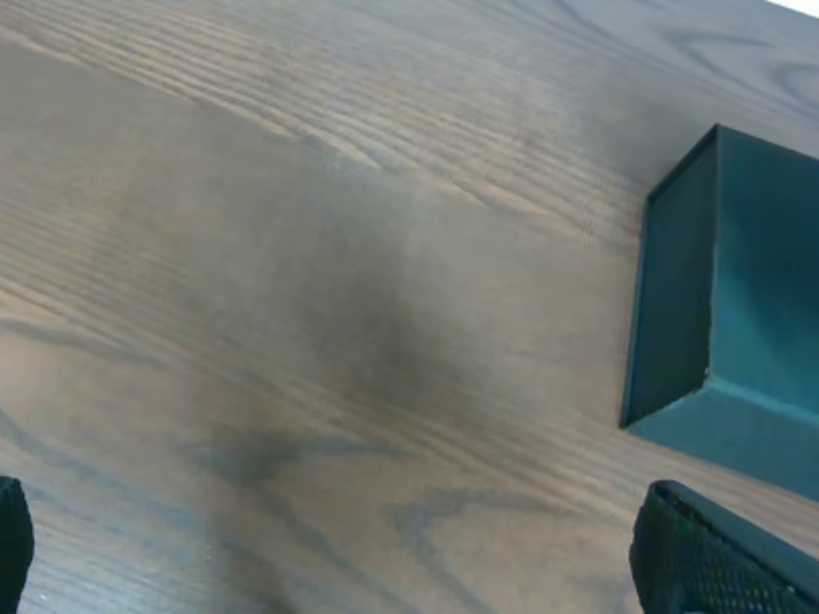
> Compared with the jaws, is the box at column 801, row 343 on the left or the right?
I'm going with right.
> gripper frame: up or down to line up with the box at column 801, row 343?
The gripper should go down.
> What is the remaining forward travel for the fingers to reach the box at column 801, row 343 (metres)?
Approximately 0.211 metres.
